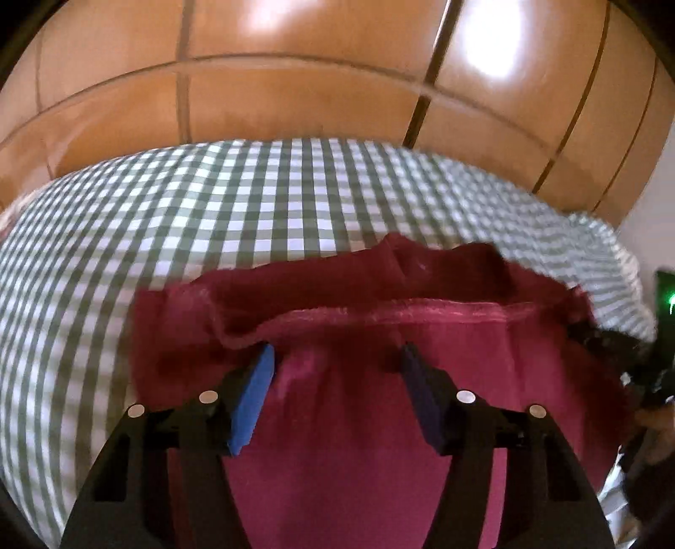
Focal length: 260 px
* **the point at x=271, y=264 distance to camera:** 200 millimetres
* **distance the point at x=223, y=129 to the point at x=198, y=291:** 343 millimetres
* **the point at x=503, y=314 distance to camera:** 170 millimetres
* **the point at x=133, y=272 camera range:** 178 millimetres
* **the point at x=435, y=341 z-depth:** 154 millimetres
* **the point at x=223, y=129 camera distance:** 356 millimetres
